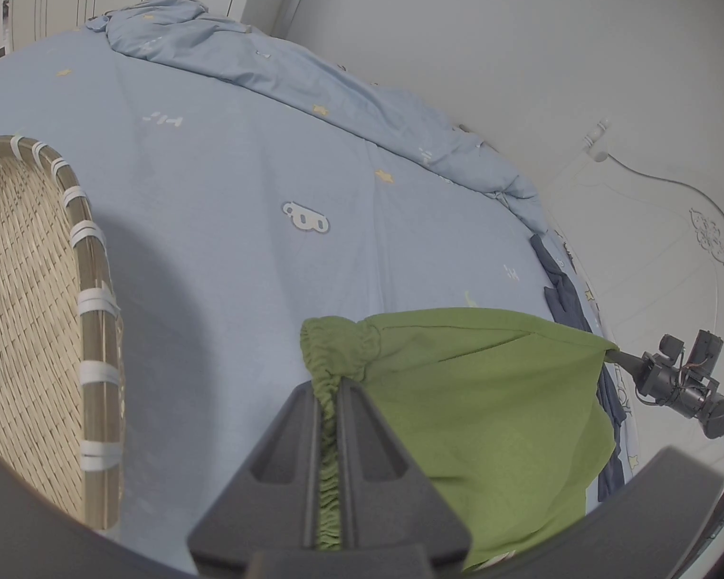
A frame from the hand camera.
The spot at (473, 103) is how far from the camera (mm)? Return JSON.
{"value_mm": 1161}
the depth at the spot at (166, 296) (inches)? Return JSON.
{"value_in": 5}
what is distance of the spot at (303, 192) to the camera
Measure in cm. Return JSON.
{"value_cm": 25}
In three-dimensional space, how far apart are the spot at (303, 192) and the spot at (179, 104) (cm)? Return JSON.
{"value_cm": 23}
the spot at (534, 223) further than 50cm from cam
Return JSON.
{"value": true}
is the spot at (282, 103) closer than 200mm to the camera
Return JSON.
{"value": false}
